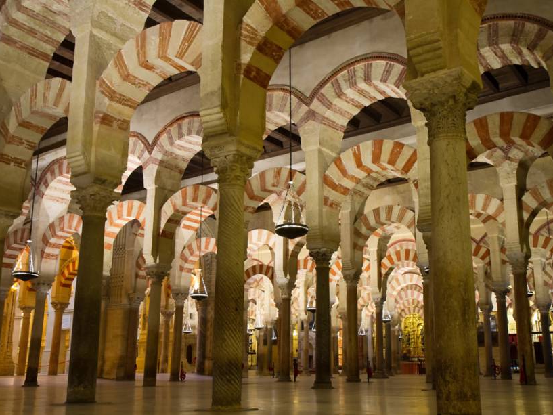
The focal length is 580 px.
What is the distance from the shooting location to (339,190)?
8.30m

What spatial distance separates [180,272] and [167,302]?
5.73 meters

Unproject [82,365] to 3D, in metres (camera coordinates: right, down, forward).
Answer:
(-1.84, 1.50, 5.56)

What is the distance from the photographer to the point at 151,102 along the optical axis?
1006cm

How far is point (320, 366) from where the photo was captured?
309 inches

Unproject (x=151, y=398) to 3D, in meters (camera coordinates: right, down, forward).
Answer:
(-1.32, 2.01, 6.15)

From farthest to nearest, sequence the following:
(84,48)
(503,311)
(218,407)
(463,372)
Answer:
1. (503,311)
2. (84,48)
3. (218,407)
4. (463,372)

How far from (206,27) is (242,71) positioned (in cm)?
51

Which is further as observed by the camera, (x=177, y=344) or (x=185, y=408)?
(x=177, y=344)

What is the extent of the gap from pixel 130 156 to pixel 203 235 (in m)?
4.96

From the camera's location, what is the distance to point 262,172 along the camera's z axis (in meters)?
10.2

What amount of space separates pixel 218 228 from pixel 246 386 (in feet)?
14.8

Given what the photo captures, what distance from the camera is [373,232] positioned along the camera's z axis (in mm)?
12039

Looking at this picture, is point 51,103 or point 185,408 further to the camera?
point 51,103

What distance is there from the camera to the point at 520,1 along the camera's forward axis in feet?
21.4

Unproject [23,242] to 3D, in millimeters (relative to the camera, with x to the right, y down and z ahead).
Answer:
(-5259, 731, 12204)

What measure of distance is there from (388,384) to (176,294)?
198 inches

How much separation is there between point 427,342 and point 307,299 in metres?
7.81

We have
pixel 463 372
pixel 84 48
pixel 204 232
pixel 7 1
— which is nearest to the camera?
pixel 463 372

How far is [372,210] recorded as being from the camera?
11207 millimetres

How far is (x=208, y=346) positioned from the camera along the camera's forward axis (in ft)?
50.0

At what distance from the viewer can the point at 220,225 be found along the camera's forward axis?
4995mm
